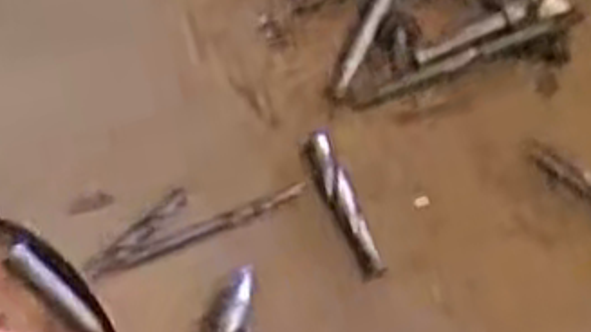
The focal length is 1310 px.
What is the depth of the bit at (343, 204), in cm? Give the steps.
Edge pixels: (310, 134), (376, 278)
Actual span ≈ 6.0 cm
Span in the image = √((376 − 310)² + (278 − 134)²) = 158 px
Depth = focal length × actual span ÷ span in the image = 1310 × 6.0 ÷ 158 = 49.7 cm
